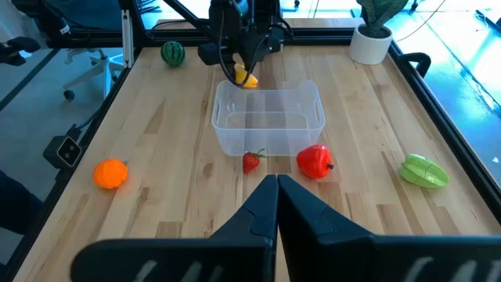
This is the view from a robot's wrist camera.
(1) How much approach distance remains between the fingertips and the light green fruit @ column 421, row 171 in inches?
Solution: 11.7 inches
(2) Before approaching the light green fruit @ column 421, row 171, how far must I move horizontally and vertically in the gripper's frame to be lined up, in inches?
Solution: right 10.9 inches / down 5.8 inches
